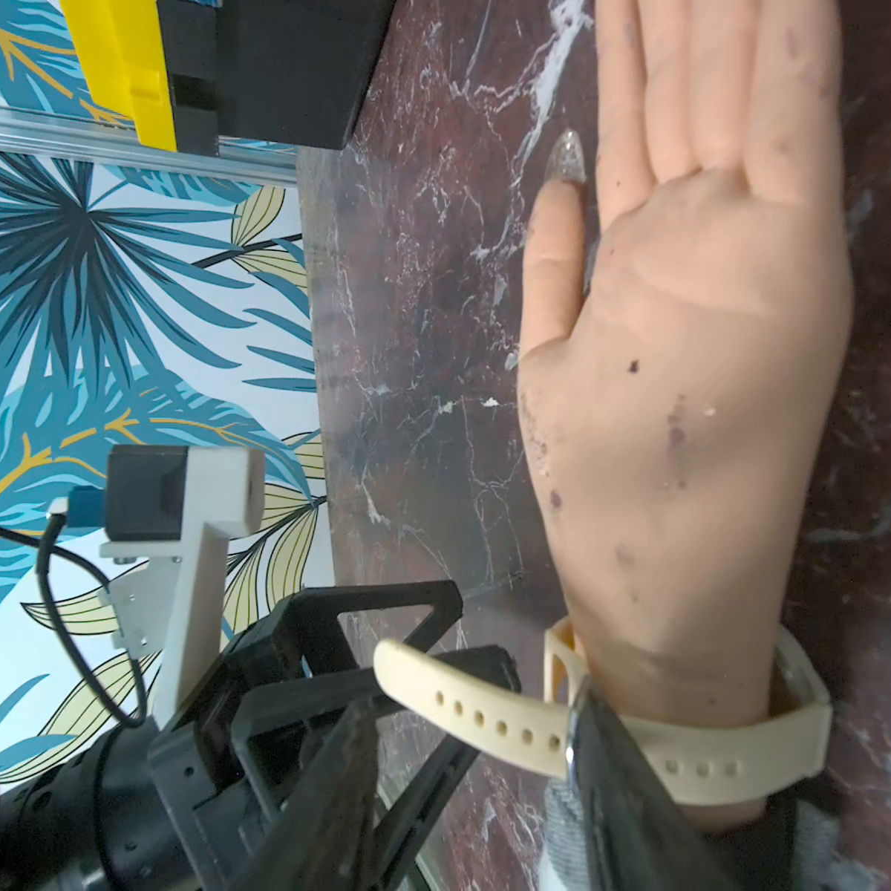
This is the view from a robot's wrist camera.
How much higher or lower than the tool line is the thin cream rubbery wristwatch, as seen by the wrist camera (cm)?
0.9 down
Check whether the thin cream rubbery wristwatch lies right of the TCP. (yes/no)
yes
